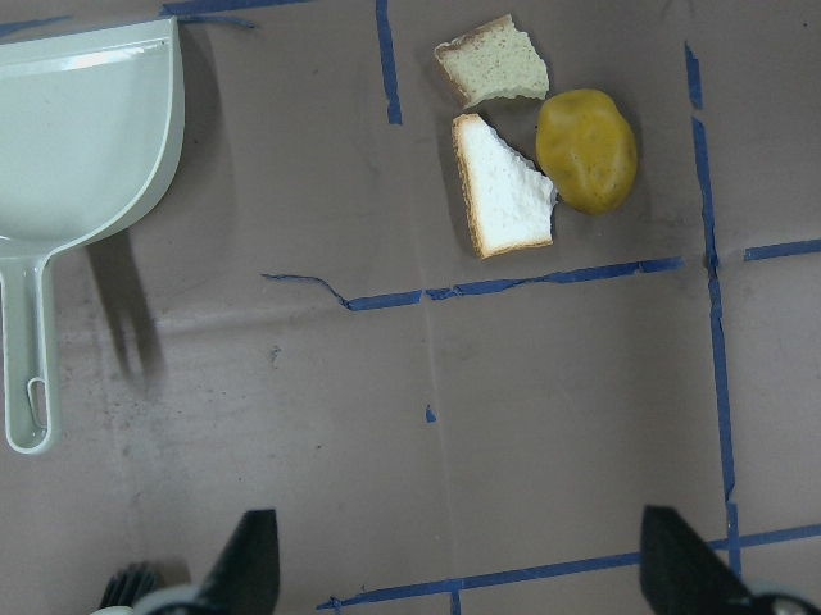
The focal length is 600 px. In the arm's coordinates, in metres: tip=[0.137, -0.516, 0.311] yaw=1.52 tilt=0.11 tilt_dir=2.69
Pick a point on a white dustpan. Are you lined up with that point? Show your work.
White dustpan: at (93, 114)
Spot straight below the gripper: (412, 377)
Offset right in the picture ≈ -0.237 m
Offset up in the picture ≈ 0.207 m
Picture right, in the arm's axes = (cos(yaw), sin(yaw)) = (cos(1.52), sin(1.52)) = (0.051, 0.999)
Picture up, in the arm's axes = (-sin(yaw), cos(yaw)) = (-0.999, 0.051)
Move = offset right × picture right + offset up × picture up = -0.237 × (0.051, 0.999) + 0.207 × (-0.999, 0.051) = (-0.219, -0.226) m
Goal = tip + move = (0.137, -0.516) + (-0.219, -0.226) = (-0.082, -0.742) m
Length of the move = √((-0.219)² + (-0.226)²) = 0.315 m
Lined up (within 0.02 m)? 0.315 ≥ 0.02, so no
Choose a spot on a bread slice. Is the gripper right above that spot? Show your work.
Bread slice: at (508, 197)
Spot straight below the gripper: (412, 377)
Offset right in the picture ≈ 0.074 m
Offset up in the picture ≈ 0.138 m
Picture right, in the arm's axes = (cos(yaw), sin(yaw)) = (cos(1.52), sin(1.52)) = (0.051, 0.999)
Picture up, in the arm's axes = (-sin(yaw), cos(yaw)) = (-0.999, 0.051)
Move = offset right × picture right + offset up × picture up = 0.074 × (0.051, 0.999) + 0.138 × (-0.999, 0.051) = (-0.134, 0.081) m
Goal = tip + move = (0.137, -0.516) + (-0.134, 0.081) = (0.003, -0.435) m
Length of the move = √((-0.134)² + 0.081²) = 0.157 m
Lined up (within 0.02 m)? 0.157 ≥ 0.02, so no
